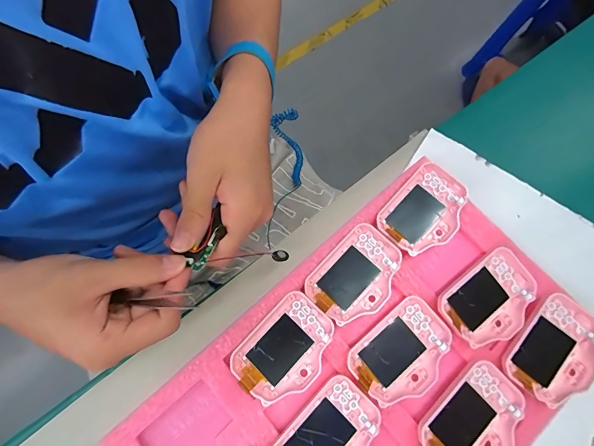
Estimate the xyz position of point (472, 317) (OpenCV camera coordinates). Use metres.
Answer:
(0.151, 0.081, 0.298)

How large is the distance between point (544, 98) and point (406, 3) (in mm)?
747

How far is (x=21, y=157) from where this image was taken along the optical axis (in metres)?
0.24

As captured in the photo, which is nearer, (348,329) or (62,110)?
(62,110)

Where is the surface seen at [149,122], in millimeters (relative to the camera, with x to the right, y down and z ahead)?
(-121, -83, 297)

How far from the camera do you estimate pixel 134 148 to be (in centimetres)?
30.4

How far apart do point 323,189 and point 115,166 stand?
0.29 meters

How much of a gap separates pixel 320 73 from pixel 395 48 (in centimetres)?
32.7

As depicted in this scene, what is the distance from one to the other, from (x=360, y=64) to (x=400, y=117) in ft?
1.00

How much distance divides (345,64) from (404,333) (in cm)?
143.2

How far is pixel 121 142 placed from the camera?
0.29m

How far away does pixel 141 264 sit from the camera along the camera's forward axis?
0.26 meters

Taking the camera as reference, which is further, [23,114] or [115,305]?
[115,305]

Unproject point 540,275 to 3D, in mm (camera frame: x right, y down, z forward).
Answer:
(216, 46, 306)

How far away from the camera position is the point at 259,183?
0.28 metres

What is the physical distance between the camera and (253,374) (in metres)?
0.29

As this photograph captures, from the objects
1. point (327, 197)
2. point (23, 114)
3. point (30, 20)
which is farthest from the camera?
point (327, 197)

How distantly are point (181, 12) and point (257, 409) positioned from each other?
309mm

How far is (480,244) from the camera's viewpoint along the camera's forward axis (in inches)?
12.70

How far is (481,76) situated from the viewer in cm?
111.7

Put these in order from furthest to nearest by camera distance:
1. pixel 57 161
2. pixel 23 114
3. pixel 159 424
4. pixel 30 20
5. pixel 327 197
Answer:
pixel 327 197 > pixel 159 424 > pixel 57 161 > pixel 23 114 > pixel 30 20

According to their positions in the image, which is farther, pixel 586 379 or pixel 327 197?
pixel 327 197

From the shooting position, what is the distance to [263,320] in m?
0.30
